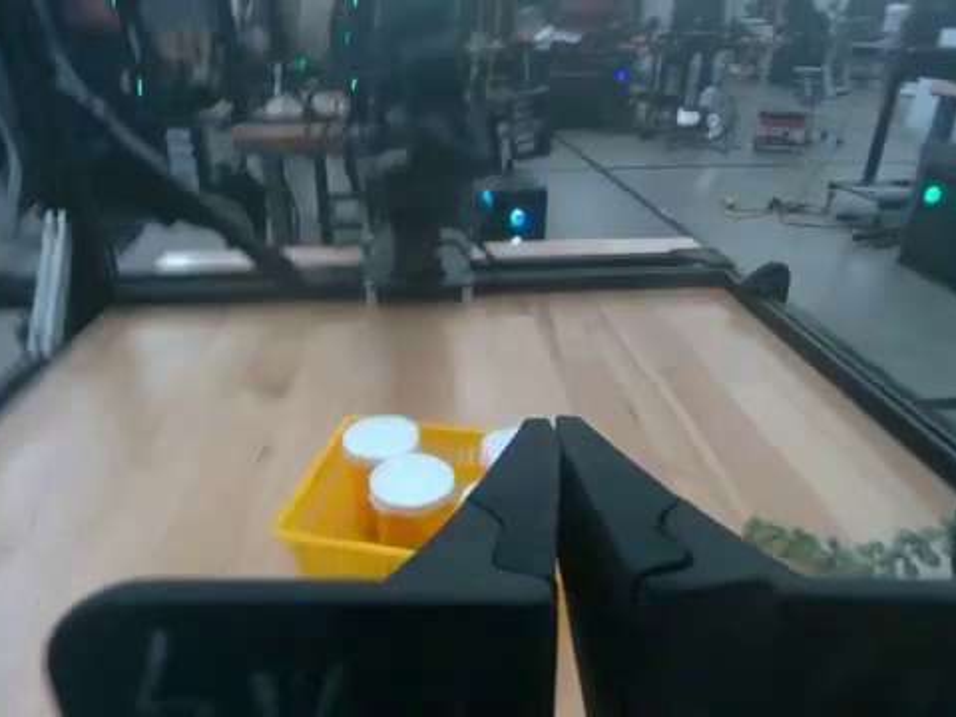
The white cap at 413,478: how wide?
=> 4.3 cm.
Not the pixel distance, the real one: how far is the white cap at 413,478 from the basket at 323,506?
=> 6.0 cm.
